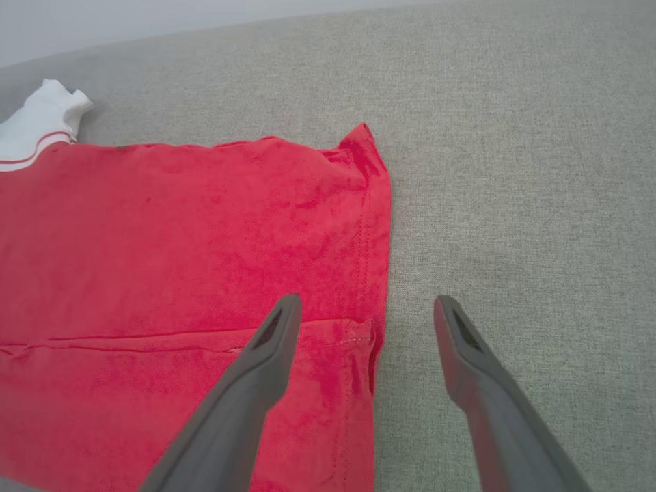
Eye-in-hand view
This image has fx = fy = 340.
[request] Estimate how far from the lens the spot at pixel x=476, y=422 is. (Unit: meters)
[reply] 0.071
[request] Estimate how far from the lens the spot at pixel x=641, y=41 is. (Unit: meters)
[reply] 0.238
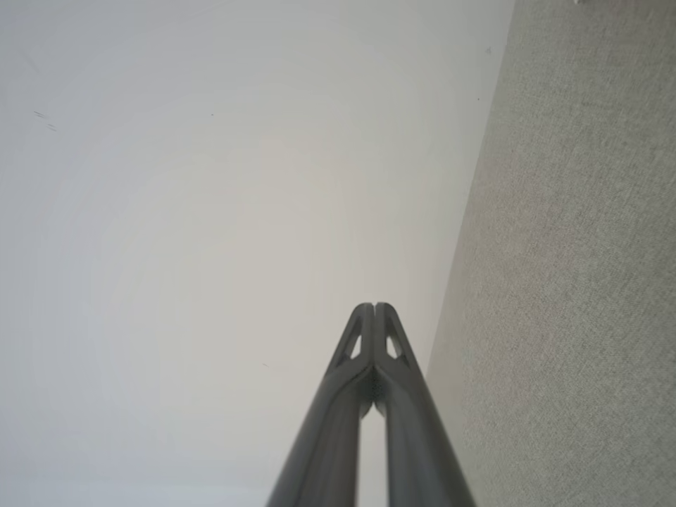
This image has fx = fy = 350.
[request] Estimate how far from the lens the spot at pixel x=491, y=172 is. (Unit: meters)
[reply] 0.306
[request] Estimate how far from the lens the spot at pixel x=127, y=52 is. (Unit: meters)
[reply] 0.517
